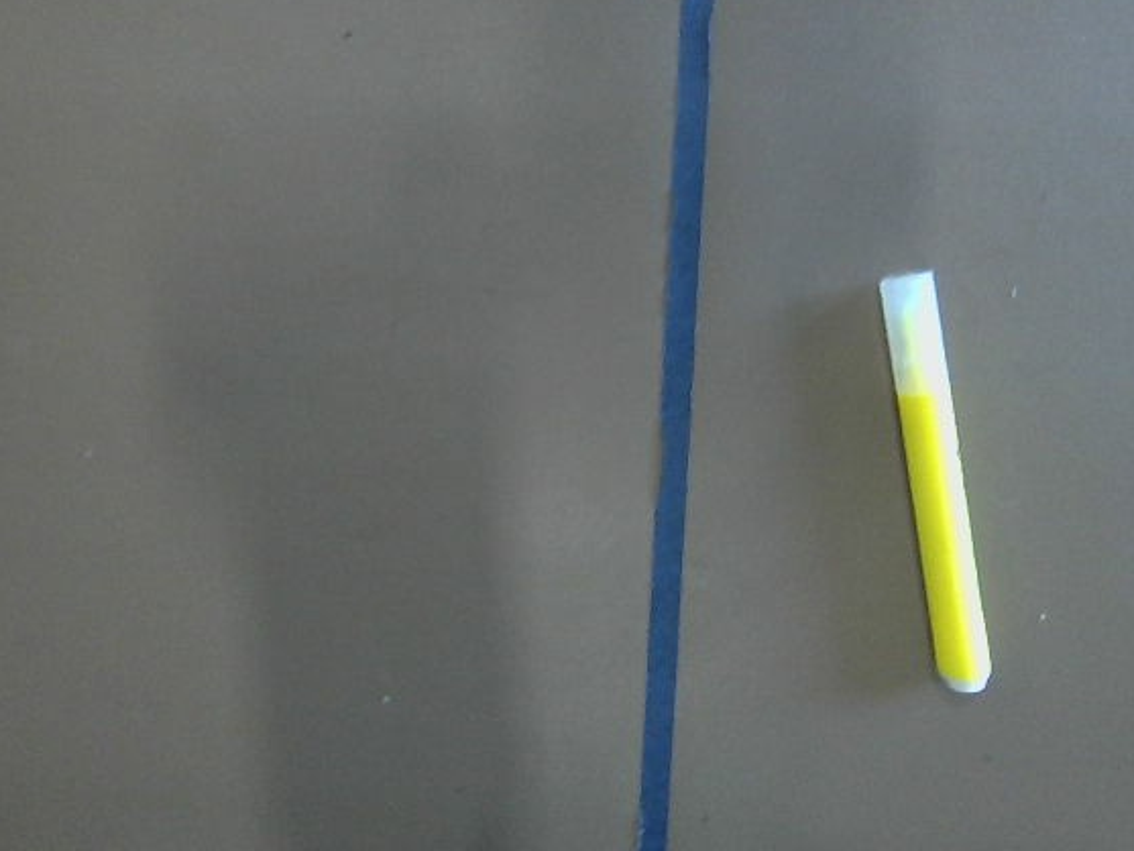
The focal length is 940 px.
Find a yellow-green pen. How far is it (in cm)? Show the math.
Position in the image: (911, 312)
Endpoints: (905, 276), (968, 690)
Size in the image = sqrt((968 - 905)**2 + (690 - 276)**2) = 419 px
Real size ~ 13.4 cm
Depth = focal length * real size / size in the image = 940 * 13.4 / 419 = 30.1 cm
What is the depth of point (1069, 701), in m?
0.305
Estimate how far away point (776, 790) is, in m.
0.315
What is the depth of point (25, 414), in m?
0.319
